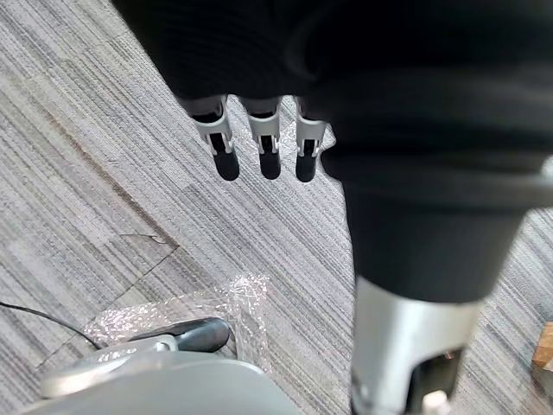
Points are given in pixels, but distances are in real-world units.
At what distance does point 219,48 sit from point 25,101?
72.8 centimetres

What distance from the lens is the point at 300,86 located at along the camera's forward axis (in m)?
0.07

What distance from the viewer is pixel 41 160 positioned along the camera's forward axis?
0.52 m

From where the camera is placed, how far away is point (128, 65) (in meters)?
0.59

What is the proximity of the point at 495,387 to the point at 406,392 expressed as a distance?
2.787 ft

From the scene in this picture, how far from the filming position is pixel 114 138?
0.56 metres

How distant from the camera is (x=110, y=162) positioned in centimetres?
55.0

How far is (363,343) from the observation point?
6.8 centimetres

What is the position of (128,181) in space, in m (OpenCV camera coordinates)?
(-0.328, -0.069, 0.550)

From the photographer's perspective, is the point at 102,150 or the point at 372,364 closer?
the point at 372,364

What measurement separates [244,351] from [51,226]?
0.45 metres

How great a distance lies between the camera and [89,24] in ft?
1.92

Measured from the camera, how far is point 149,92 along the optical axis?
1.928 ft

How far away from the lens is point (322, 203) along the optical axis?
2.072ft

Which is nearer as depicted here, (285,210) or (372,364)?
(372,364)

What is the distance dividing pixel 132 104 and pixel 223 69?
63.1 cm

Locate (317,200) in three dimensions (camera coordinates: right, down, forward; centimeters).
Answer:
(7.8, -3.6, 63.0)

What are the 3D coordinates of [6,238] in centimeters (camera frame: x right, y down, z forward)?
(-53.0, 4.4, 49.4)

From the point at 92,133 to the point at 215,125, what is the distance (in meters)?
0.56

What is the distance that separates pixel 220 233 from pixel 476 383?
2.320ft

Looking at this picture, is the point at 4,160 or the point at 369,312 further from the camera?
the point at 4,160
